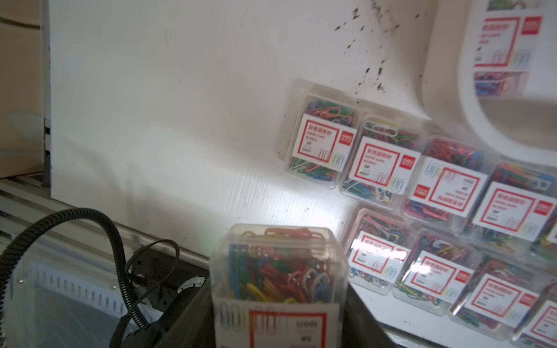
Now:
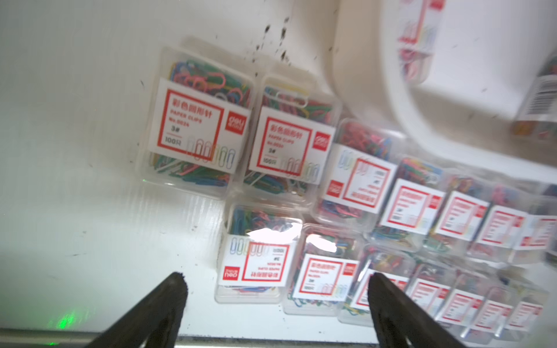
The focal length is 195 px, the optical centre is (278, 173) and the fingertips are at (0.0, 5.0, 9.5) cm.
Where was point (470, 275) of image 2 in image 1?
out of view
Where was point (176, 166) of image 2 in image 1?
[303, 166]
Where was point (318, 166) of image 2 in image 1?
[403, 180]
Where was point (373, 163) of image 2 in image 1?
[460, 172]
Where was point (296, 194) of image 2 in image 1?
[381, 201]
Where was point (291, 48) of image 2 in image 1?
[386, 81]
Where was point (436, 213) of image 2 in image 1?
[547, 220]
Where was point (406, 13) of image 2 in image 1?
[495, 44]
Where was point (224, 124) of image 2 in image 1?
[339, 139]
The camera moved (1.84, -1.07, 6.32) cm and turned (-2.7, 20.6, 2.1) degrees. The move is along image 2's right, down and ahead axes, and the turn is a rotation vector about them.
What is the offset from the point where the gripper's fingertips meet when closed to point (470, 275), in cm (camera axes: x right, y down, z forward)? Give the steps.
In image 1: out of view, so can't triangulate
Estimated depth ~ 18.9 cm
Right of the camera ~ 18.7 cm
Down from the camera ~ 9.4 cm
Offset = (right, down, depth) - fingertips = (18.7, 9.4, 18.9) - (0.0, 5.0, 9.5) = (18.7, 4.4, 9.4) cm
Between the fingers? no
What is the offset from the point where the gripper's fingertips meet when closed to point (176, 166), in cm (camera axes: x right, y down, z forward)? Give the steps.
In image 1: (303, 166)
Lens distortion: small
Without the rotation = (303, 166) rotated by (2.7, -20.6, -2.1) degrees = (231, 157)
Parallax in x = 231 - 176 = 55 px
Pixels from centre = 231 - 278 = -47 px
Depth = (focal length * move right - pixels from centre * move ahead) / parallax = (195 * 1.84 - (-47) * 6.32) / 55 = (358.8 - (-297.04)) / 55 = 655.84 / 55 = 11.9 cm
Right of the camera = (x - centre x) * depth / focal length = (176 - 278) * 11.9 / 195 = -6.2 cm
Down from the camera = (y - centre y) * depth / focal length = (166 - 173) * 11.9 / 195 = -0.4 cm
Offset = (right, down, depth) - fingertips = (-6.2, -0.4, 11.9) - (0.0, 5.0, 9.5) = (-6.2, -5.4, 2.4) cm
Between the fingers? no
